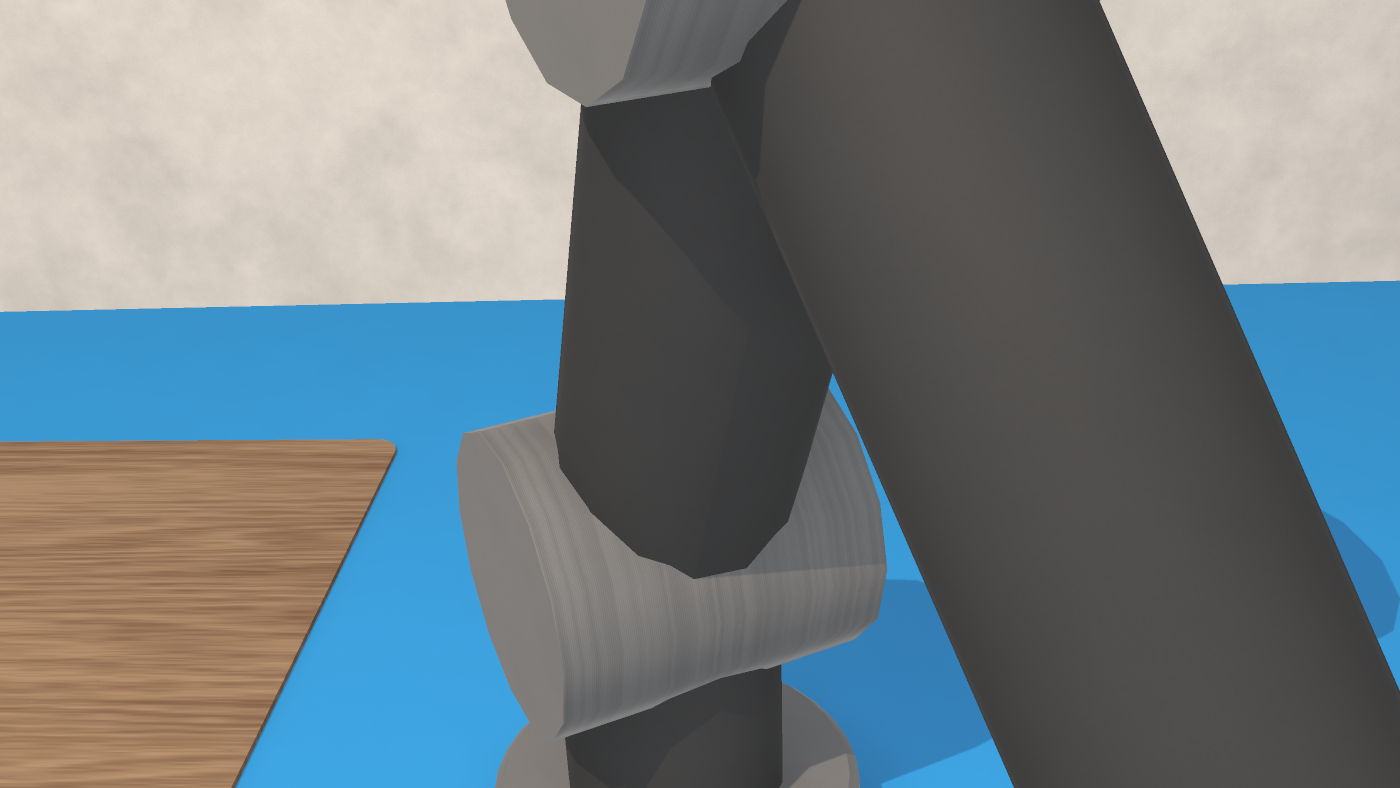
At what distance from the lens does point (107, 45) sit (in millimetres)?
1079

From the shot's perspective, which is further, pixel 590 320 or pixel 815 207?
pixel 590 320

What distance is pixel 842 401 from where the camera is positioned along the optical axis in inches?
35.15

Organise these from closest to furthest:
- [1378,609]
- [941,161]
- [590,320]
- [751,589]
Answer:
[941,161] → [590,320] → [751,589] → [1378,609]

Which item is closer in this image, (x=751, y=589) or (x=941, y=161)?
(x=941, y=161)

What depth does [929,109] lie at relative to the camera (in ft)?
0.879

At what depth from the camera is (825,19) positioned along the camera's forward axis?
0.271 meters

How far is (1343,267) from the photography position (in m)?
1.139

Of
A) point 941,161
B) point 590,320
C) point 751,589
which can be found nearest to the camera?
point 941,161

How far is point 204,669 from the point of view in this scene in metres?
0.667

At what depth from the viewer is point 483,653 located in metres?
0.675

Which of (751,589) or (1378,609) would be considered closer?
(751,589)

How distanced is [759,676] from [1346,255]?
0.839m

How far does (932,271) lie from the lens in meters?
0.271

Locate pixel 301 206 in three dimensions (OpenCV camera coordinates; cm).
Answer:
(-32.3, -15.2, 113.6)

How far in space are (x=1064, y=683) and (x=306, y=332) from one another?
82.7cm

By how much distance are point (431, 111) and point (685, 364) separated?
2.556 feet

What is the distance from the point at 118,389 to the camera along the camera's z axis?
94.4 centimetres

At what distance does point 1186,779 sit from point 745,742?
0.251 meters

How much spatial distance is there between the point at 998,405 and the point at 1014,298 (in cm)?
2.1

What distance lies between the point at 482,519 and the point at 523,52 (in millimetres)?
662

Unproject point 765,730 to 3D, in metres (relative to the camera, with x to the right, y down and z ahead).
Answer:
(0.024, 0.122, 0.510)

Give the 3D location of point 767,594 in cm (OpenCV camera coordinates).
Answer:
(2.2, 6.6, 45.9)
